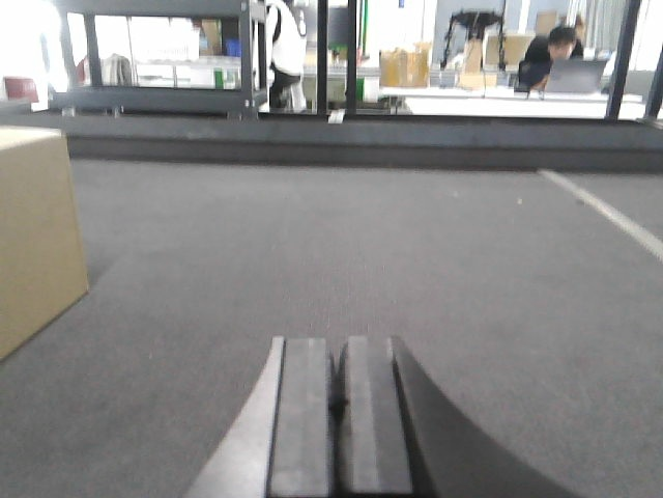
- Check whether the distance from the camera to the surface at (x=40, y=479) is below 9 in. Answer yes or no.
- no
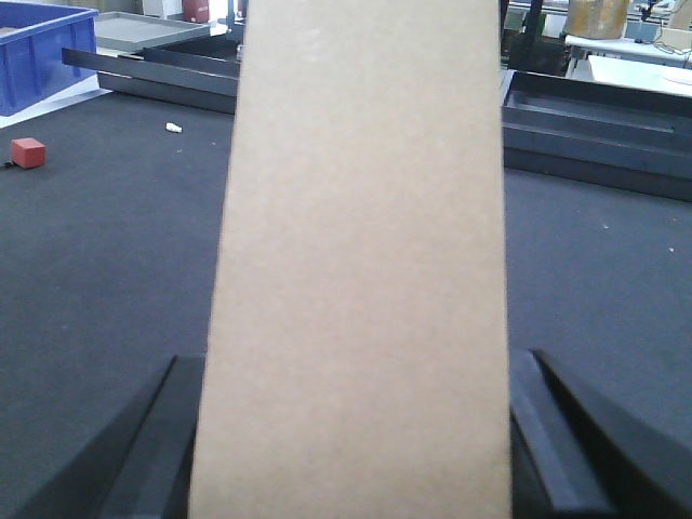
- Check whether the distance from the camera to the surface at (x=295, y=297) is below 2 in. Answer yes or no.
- no
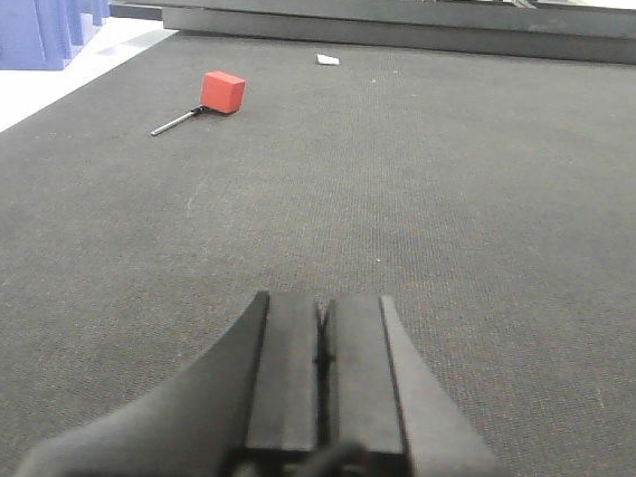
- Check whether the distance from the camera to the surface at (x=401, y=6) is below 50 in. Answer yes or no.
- yes
